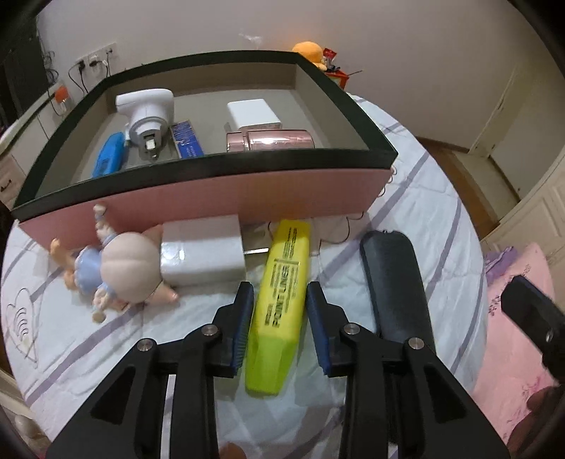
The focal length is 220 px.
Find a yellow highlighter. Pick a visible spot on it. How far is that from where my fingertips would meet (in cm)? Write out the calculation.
Where the fingertips would meet: at (276, 289), depth ≈ 13.1 cm
Yellow highlighter: at (279, 309), depth ≈ 10.4 cm
Ahead = object depth - fingertip depth = 10.4 - 13.1 = -2.7 cm
Right of the fingertips ≈ 0.1 cm
Down from the fingertips ≈ 0.4 cm
Straight-line distance = sqrt(ahead^2 + right^2 + down^2) = sqrt((-2.7)^2 + 0.1^2 + 0.4^2) = 2.7 cm
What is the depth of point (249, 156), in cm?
9.9
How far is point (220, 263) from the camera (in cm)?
11.2
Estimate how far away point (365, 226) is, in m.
0.15
